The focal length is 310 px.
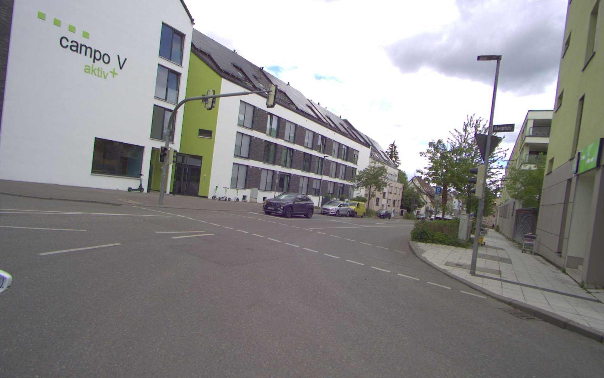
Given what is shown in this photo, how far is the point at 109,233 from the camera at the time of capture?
7121mm

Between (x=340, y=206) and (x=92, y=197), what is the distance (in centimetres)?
2294

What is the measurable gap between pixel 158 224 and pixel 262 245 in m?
3.46

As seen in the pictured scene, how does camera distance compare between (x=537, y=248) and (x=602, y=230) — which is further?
(x=537, y=248)

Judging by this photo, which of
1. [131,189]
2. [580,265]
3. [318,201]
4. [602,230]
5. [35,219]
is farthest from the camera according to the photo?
[318,201]

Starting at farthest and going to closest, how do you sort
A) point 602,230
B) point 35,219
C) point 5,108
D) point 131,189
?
point 131,189 → point 5,108 → point 602,230 → point 35,219

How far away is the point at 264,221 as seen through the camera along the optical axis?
585 inches

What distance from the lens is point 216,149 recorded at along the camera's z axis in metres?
27.9

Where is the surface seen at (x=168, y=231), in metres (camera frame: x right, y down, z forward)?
(-3.66, 0.89, 8.42)

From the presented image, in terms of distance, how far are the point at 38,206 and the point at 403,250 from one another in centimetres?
1265

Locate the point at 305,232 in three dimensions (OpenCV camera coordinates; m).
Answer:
(0.08, 1.38, 12.69)

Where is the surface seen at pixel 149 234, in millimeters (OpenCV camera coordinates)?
(-3819, 873, 7696)

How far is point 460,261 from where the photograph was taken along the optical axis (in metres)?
10.6

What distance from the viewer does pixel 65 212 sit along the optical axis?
919 centimetres

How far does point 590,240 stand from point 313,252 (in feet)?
25.5

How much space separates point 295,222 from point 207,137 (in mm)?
14425

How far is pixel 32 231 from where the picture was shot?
633cm

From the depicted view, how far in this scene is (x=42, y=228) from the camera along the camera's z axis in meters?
6.70

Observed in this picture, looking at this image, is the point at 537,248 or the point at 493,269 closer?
the point at 493,269

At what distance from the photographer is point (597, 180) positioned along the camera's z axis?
8.74 m

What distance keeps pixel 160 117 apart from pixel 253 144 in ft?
30.0

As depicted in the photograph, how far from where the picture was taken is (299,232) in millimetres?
12398

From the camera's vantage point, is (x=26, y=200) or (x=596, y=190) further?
(x=26, y=200)
